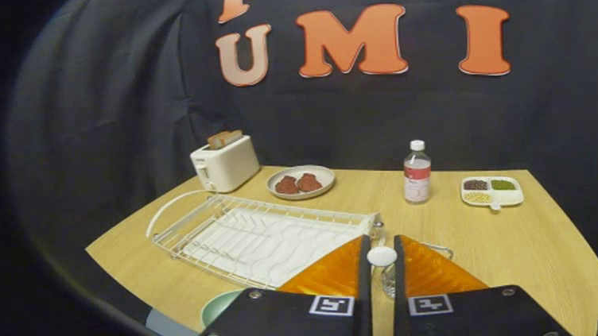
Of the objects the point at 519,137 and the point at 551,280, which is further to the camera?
the point at 519,137

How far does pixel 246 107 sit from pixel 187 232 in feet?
1.868

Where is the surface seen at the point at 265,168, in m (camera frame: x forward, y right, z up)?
(0.891, -0.117, -0.004)

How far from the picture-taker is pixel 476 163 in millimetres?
637

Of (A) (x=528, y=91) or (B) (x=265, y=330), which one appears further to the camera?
(A) (x=528, y=91)

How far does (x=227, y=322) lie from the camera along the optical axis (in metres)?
0.065

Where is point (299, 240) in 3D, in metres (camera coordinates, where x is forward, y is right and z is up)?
(0.484, -0.005, -0.158)

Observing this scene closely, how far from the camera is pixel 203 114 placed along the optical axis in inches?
41.54

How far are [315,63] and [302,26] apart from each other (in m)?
0.153

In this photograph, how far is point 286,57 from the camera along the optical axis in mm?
779

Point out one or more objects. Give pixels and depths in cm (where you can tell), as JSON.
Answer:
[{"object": "white wire dish rack", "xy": [256, 241]}, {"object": "clear bottle", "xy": [417, 172]}, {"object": "divided white tray", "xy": [492, 191], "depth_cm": 48.3}, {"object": "white spoon", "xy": [382, 256]}, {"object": "pale green plate", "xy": [219, 307]}, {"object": "white toaster", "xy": [224, 164], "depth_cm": 70.6}]

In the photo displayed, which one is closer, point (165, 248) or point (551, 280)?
point (551, 280)

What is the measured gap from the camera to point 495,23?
0.450 metres

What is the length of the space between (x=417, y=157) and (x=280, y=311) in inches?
19.97

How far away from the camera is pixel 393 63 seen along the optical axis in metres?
0.636

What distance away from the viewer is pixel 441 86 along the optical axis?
60.1 cm

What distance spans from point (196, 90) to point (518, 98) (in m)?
1.191

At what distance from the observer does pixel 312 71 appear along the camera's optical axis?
2.486 feet
